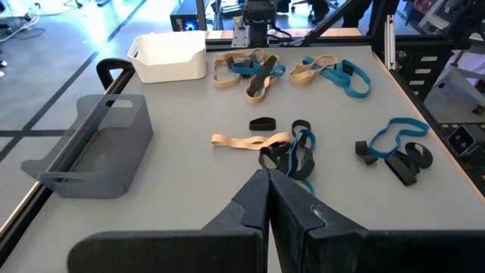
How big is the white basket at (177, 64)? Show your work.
True size ≈ 18.6 cm
Opposite edges: (130, 59), (205, 54)
Apparent size = √((205 - 130)² + (59 - 54)²) = 75 px
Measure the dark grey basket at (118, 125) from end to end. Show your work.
True size ≈ 21.0 cm
Opposite edges: (59, 194), (144, 99)
Apparent size = √((144 - 59)² + (194 - 99)²) = 127 px
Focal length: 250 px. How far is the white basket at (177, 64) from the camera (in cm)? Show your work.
Depth = focal length · true size / apparent size = 250 · 18.6 / 75 = 62.0 cm
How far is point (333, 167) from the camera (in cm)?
43.2
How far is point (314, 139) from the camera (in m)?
0.467
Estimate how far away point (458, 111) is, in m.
1.566
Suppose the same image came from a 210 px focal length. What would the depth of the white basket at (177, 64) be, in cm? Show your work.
Depth = focal length · true size / apparent size = 210 · 18.6 / 75 = 52.1 cm
